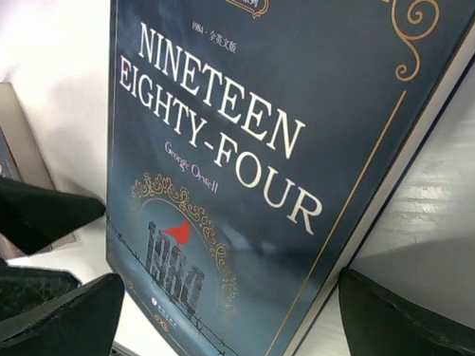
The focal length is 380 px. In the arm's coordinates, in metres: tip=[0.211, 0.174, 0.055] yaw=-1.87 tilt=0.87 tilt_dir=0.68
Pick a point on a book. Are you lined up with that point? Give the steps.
Book: pixel (269, 122)
Where the gripper would land if lowered vertically: (242, 271)
Gap right in the image ≈ 0.016 m
Gap up in the image ≈ 0.061 m
Image right, in the arm's axes = (cos(yaw), sin(yaw)) = (cos(-1.87), sin(-1.87)) = (-0.295, -0.956)
Image up, in the arm's axes = (-sin(yaw), cos(yaw)) = (0.956, -0.295)
Move = gap right * image right + gap up * image up = 0.016 * (-0.295, -0.956) + 0.061 * (0.956, -0.295) = (0.054, -0.033) m
New position = tip + move = (0.211, 0.174) + (0.054, -0.033) = (0.265, 0.141) m
Distance to move = sqrt(0.054^2 + (-0.033)^2) = 0.063 m
Lined up (within 0.02 m)? 0.063 >= 0.02, so no
